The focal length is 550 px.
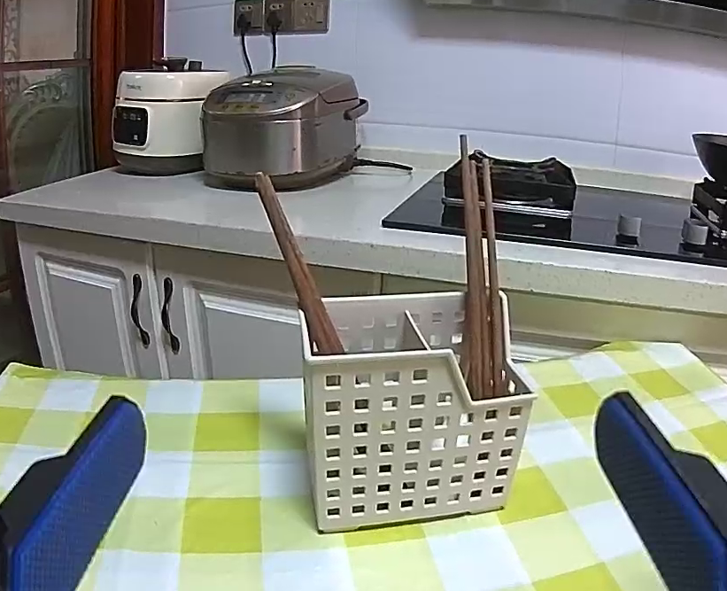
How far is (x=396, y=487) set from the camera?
351 mm

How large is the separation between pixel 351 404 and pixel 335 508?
0.089 metres

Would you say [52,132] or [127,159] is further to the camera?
[52,132]

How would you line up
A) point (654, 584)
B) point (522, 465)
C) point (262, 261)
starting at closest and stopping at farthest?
point (654, 584), point (522, 465), point (262, 261)

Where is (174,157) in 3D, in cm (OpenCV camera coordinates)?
(-39.6, -28.3, 106.9)

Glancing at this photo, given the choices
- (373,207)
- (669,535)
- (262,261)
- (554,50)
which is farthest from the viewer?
(554,50)

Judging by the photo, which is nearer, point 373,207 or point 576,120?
point 373,207

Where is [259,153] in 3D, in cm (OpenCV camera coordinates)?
(-18.2, -24.6, 92.3)

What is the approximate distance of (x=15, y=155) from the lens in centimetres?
108.9

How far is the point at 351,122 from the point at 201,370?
552 mm

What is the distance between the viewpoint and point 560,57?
1045mm

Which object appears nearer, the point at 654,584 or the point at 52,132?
the point at 654,584

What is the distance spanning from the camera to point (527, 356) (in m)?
0.702

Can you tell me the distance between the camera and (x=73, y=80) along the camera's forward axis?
4.027 feet

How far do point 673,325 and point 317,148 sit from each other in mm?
667

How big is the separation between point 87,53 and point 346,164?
2.656 feet

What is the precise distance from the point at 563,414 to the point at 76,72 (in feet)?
4.597

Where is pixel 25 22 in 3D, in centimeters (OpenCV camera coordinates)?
(-81.7, -63.0, 100.1)

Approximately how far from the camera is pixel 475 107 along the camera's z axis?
1.148 metres

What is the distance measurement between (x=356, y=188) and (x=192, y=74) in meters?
0.444

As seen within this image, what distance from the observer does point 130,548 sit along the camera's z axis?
32.9 centimetres

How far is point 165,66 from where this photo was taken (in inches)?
42.25

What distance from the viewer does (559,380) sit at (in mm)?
559
